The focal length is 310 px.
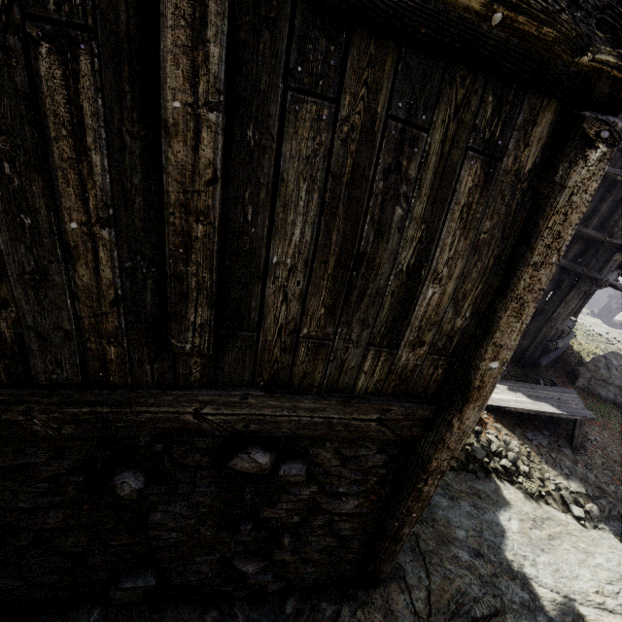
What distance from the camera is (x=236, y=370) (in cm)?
201

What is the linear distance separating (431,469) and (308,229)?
242 cm

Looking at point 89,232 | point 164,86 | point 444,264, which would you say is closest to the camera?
point 164,86

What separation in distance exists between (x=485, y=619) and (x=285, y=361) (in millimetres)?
4407

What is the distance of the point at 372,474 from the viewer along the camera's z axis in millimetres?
2863

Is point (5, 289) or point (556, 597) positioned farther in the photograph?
point (556, 597)

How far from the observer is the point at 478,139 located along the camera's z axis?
1.58 m

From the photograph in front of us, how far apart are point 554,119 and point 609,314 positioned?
38.2 m

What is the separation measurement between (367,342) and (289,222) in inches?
37.5

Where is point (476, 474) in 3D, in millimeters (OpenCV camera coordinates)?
(3032, 2997, 5691)

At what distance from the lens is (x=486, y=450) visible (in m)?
6.04

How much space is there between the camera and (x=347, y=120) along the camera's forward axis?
143 centimetres

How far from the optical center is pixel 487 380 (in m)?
2.29

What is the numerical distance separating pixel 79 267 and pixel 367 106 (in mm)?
1585

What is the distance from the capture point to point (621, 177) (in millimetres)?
7176

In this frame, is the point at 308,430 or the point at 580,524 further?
the point at 580,524

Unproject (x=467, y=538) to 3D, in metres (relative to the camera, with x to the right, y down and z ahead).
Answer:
(2.31, 3.35, 4.57)

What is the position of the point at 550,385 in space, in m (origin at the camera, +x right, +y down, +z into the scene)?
(6.26, 1.94, 8.12)

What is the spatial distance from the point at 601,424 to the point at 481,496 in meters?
4.83

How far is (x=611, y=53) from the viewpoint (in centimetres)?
141

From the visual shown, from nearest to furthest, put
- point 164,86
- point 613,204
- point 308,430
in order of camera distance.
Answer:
1. point 164,86
2. point 308,430
3. point 613,204

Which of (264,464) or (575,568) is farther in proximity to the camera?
(575,568)

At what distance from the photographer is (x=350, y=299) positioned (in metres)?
1.85
